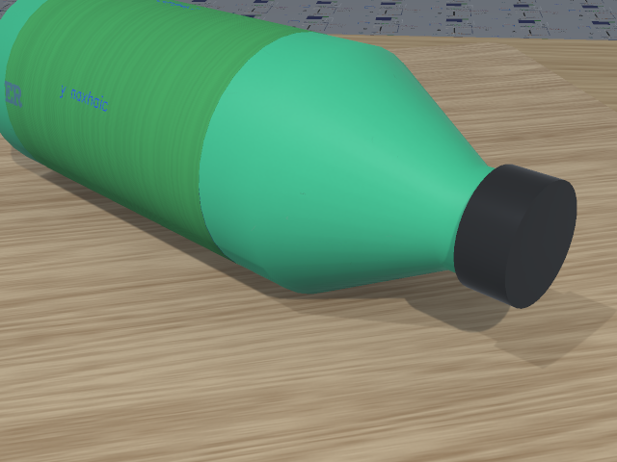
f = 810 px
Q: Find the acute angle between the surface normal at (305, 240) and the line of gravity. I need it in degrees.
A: 80
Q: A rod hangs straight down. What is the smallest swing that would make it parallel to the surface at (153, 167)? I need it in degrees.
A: 2
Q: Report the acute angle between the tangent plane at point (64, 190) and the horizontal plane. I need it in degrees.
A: 0
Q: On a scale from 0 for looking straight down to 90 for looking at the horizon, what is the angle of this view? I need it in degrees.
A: 62
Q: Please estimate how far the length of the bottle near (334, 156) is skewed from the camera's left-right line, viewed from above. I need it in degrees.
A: 44
